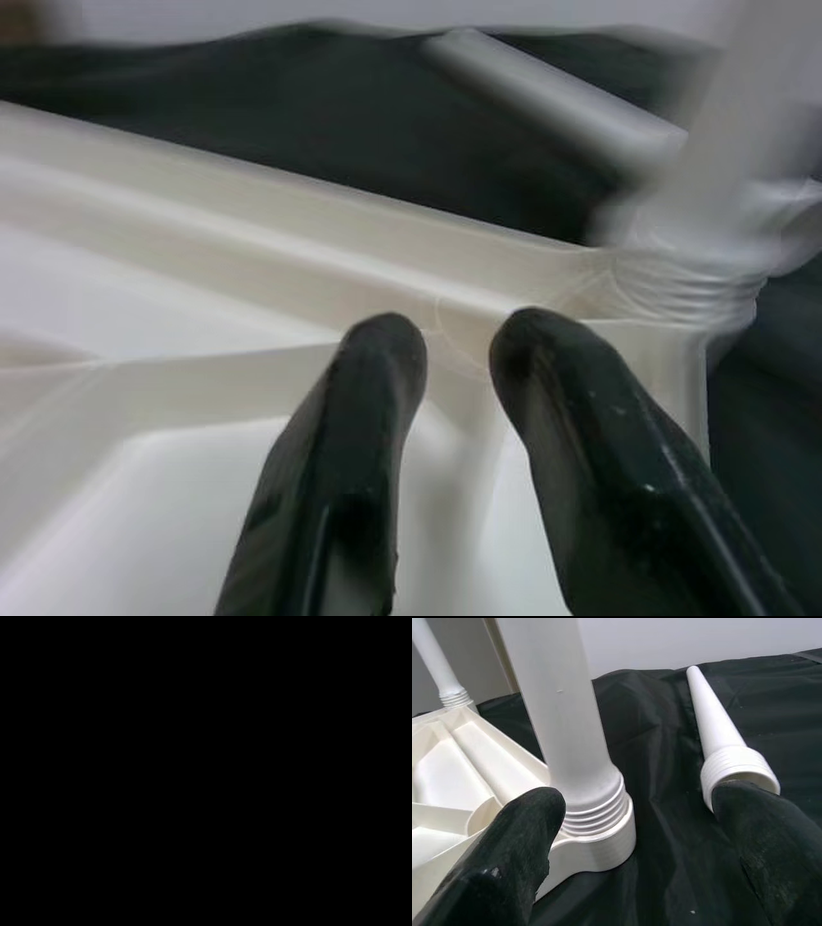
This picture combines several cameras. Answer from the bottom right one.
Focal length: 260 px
depth at the spot at (x=702, y=701) ... 31.6cm.
depth at the spot at (x=554, y=826) ... 9.0cm.
depth at the loose leg at (x=719, y=734) ... 23.4cm.
depth at the spot at (x=792, y=834) ... 6.3cm.
depth at the spot at (x=738, y=690) ... 41.2cm.
depth at the spot at (x=713, y=725) ... 25.3cm.
